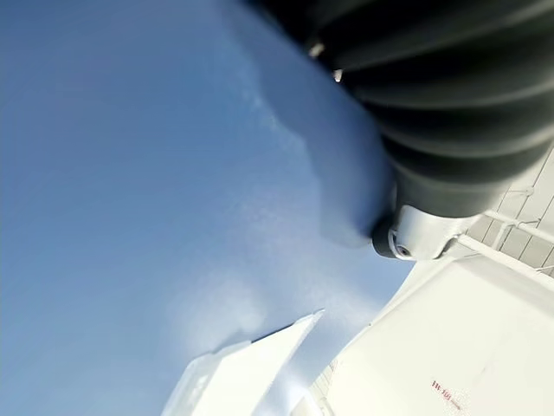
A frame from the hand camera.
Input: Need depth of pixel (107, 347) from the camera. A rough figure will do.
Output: Around 71 mm.
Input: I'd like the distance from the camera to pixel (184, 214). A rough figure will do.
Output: Around 64 mm.
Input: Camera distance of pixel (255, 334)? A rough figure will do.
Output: Around 109 mm.
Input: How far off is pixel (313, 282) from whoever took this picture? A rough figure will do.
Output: Around 109 mm.
